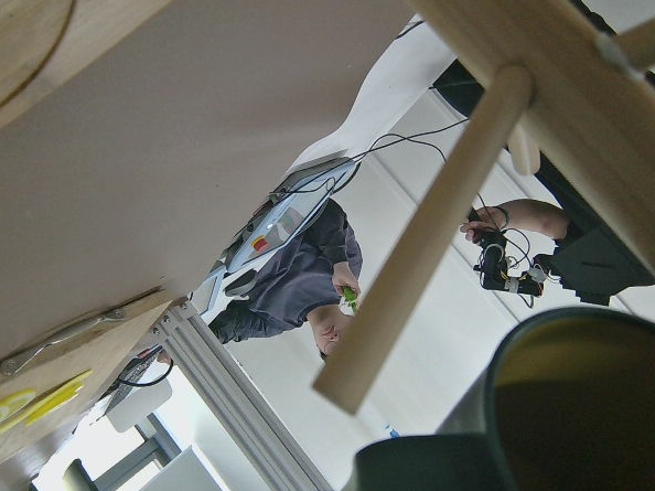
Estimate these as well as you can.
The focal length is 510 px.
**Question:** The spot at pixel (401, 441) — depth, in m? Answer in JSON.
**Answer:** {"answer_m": 0.109}

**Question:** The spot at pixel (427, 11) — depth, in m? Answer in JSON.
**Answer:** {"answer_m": 0.120}

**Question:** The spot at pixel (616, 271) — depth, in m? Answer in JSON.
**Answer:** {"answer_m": 0.952}

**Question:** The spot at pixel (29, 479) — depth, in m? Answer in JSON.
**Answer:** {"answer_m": 1.027}

